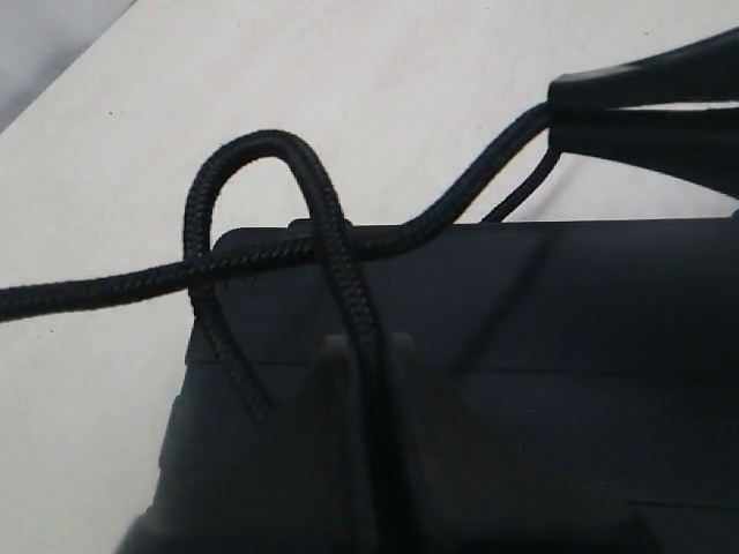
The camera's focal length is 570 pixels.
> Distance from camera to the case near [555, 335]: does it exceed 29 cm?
Nope.
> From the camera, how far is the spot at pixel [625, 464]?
6.6 in.
